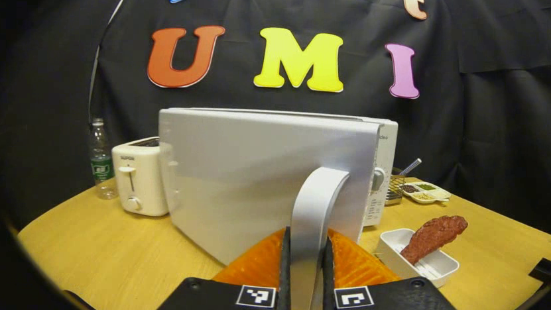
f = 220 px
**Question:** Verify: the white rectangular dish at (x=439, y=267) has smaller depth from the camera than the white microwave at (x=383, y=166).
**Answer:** yes

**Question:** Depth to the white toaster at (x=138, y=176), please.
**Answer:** It's about 35.2 cm away.

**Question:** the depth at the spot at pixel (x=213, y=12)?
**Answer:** About 66.8 cm from the camera.

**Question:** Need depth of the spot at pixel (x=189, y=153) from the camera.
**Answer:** Approximately 23.3 cm.

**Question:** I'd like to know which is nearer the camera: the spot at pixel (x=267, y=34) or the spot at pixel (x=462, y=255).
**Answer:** Going with the spot at pixel (x=462, y=255).

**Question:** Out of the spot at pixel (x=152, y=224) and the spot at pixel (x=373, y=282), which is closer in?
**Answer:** The spot at pixel (x=373, y=282) is nearer the lens.

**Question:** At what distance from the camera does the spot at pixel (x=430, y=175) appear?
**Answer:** The spot at pixel (x=430, y=175) sits about 82.4 cm away.

